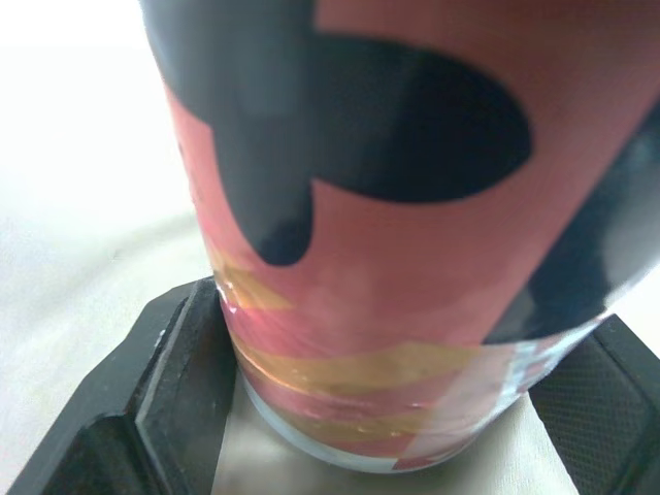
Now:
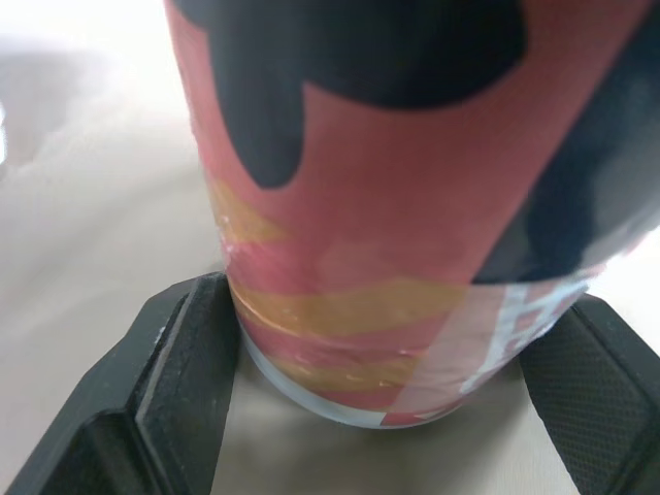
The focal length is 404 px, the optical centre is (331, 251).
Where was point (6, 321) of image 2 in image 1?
out of view
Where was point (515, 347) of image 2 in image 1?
on the gripper
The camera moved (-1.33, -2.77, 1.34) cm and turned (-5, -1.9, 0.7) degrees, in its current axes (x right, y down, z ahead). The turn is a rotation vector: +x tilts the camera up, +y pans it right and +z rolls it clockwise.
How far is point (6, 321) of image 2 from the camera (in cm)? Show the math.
Match in image 1: out of view, so can't triangulate
Depth ≈ 9.2 cm
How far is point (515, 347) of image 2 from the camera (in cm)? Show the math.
Match in image 1: it moves with the camera, so can't triangulate
Depth ≈ 6.4 cm
